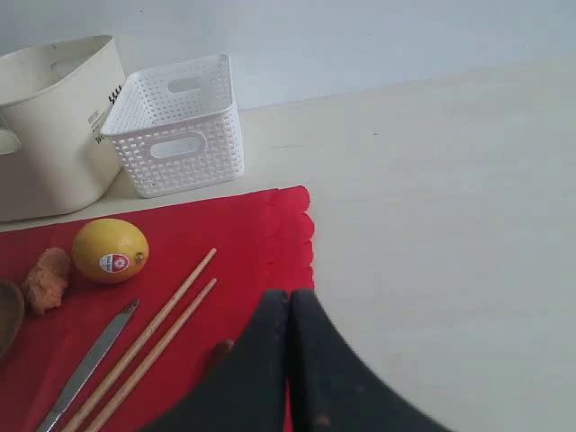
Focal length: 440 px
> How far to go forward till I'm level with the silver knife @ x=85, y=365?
16.9 centimetres along the approach axis.
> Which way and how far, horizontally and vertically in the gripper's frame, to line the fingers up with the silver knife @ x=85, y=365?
In the tool frame, pointing the fingers straight at the silver knife @ x=85, y=365 calls for a shift of 14.9 centimetres left and 15.9 centimetres down.
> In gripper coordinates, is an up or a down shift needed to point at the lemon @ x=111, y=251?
In the tool frame, the vertical direction toward the lemon @ x=111, y=251 is down.
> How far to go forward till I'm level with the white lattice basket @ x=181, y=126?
36.6 centimetres along the approach axis.
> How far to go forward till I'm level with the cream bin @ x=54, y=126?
36.1 centimetres along the approach axis.
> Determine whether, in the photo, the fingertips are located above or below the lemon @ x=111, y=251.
The fingertips appear below the lemon @ x=111, y=251 in the photo.
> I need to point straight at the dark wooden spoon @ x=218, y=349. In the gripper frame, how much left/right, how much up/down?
Move the gripper 4.9 centimetres left and 14.1 centimetres down.
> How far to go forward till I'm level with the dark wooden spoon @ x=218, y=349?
16.4 centimetres along the approach axis.
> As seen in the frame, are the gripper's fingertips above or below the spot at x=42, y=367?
In the frame, the gripper's fingertips are above the spot at x=42, y=367.
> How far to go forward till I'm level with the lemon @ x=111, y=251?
23.5 centimetres along the approach axis.
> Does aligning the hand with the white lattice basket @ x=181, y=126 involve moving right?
Nope
